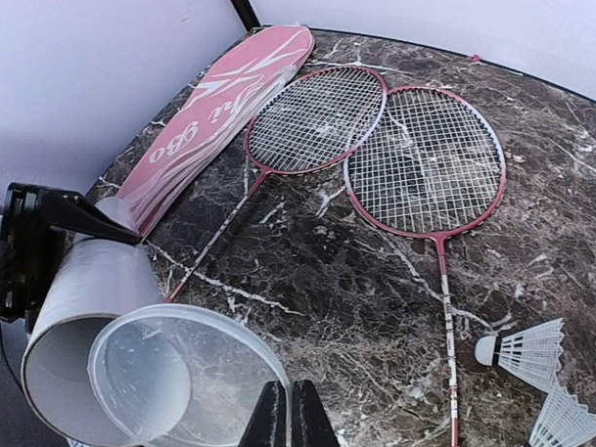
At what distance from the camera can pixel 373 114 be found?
43.1cm

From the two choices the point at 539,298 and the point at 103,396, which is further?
the point at 539,298

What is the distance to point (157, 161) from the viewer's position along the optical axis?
1.792ft

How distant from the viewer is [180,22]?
635 mm

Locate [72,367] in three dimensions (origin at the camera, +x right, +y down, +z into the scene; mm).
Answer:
(-94, 61, 110)

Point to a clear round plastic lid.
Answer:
(179,389)

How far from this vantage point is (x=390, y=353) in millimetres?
289

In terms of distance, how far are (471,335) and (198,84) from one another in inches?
26.71

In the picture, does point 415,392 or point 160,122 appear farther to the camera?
point 160,122

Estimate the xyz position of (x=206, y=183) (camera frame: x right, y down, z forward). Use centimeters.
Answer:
(-13.6, -6.0, 48.3)

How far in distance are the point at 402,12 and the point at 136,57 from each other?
0.54 metres

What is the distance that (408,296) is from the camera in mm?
310

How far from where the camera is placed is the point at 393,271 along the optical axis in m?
0.33

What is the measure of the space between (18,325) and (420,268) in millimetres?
708

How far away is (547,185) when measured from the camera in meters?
0.31

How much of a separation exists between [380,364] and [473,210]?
0.612ft

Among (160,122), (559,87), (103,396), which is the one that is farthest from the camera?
(160,122)

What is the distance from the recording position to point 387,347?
292 mm
